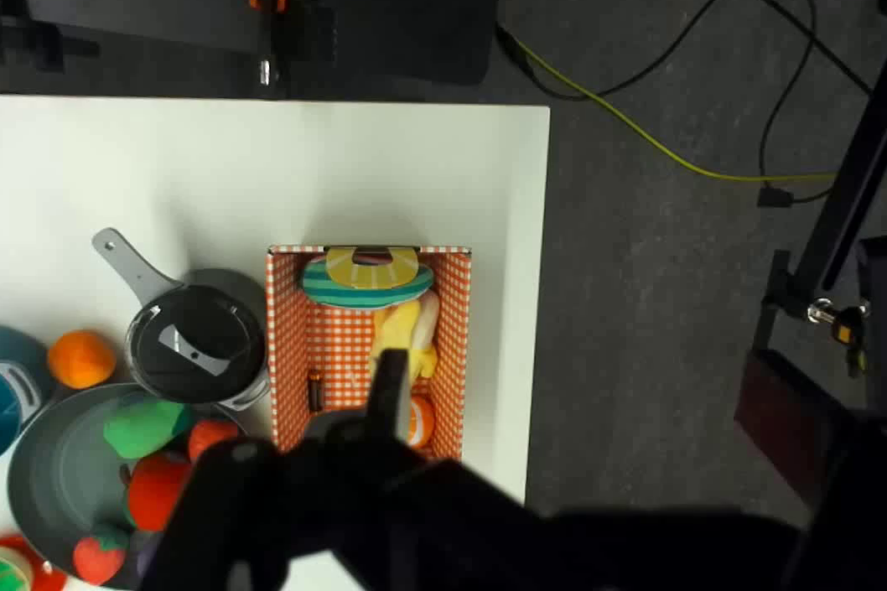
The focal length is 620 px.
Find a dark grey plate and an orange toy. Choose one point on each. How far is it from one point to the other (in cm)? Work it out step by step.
Dark grey plate: at (66, 487), depth: about 65.1 cm
Orange toy: at (80, 359), depth: about 58.1 cm
Difference in the image plane: about 15.4 cm
Depth difference = 65.1 - 58.1 = 7.0 cm
Total distance = sqrt(difference in the image plane^2 + depth difference^2) = sqrt(15.4^2 + 7.0^2) = 16.9 cm
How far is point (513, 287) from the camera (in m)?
0.68
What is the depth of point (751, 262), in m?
1.66
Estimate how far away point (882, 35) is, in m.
1.51
